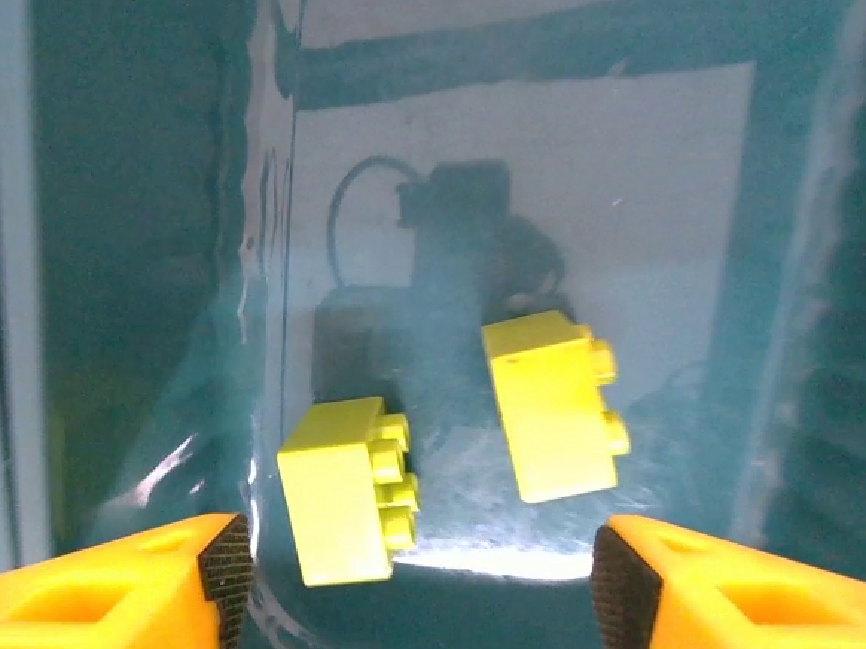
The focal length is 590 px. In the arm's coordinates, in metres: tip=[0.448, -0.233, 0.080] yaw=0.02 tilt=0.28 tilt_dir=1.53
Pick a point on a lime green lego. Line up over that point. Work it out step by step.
Lime green lego: at (350, 488)
Spot straight below the gripper: (419, 428)
Offset right in the picture ≈ -0.015 m
Offset up in the picture ≈ -0.004 m
Picture right, in the arm's axes = (cos(yaw), sin(yaw)) = (cos(0.02), sin(0.02)) = (1.000, 0.020)
Picture up, in the arm's axes = (-sin(yaw), cos(yaw)) = (-0.020, 1.000)
Move = offset right · picture right + offset up · picture up = -0.015 · (1.000, 0.020) + (-0.004) · (-0.020, 1.000) = (-0.015, -0.004) m
New position = tip + move = (0.448, -0.233) + (-0.015, -0.004) = (0.433, -0.237) m
Length of the move = √((-0.015)² + (-0.004)²) = 0.016 m
Already lined up (within 0.02 m)? 0.016 < 0.02, so yes
